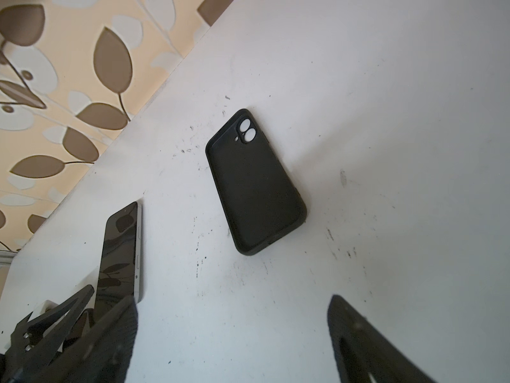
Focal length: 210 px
| gripper lateral delta to the black phone case at pixel <263, 206> | 32 mm to the right |
| end effector to the black phone case at pixel <263, 206> axial | 112 mm |
